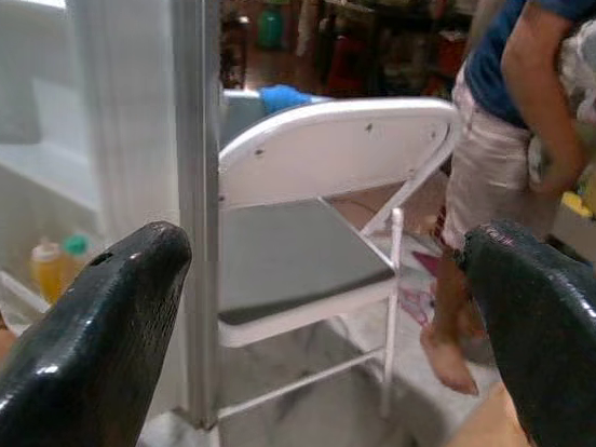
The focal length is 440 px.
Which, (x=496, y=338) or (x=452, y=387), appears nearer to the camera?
(x=496, y=338)

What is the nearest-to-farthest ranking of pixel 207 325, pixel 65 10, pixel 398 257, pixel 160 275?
pixel 160 275
pixel 65 10
pixel 207 325
pixel 398 257

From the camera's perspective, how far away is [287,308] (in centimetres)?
71.0

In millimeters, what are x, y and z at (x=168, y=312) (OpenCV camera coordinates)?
(-27, 19, 93)

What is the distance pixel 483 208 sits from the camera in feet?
2.981

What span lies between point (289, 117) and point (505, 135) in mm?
524

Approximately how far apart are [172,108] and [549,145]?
661 millimetres

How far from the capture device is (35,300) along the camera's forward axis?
75.3 cm

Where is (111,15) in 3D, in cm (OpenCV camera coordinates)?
(-16.1, -18.0, 37.8)

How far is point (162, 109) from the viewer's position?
0.434 meters

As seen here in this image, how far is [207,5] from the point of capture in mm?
403

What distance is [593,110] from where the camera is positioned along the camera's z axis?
731mm

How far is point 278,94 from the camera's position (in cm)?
102.0

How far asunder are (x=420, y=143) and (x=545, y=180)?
311 millimetres

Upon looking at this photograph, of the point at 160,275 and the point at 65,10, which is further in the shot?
the point at 65,10

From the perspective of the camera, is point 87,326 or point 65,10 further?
point 65,10

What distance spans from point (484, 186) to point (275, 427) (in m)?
0.692

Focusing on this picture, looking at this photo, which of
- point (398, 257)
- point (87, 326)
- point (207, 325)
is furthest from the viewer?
point (398, 257)

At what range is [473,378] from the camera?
3.668ft

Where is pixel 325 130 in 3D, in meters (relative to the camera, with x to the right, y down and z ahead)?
(0.034, -0.114, 0.534)

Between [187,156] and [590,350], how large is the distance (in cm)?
44.8

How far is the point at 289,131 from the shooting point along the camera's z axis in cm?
50.0

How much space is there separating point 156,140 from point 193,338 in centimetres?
29.6
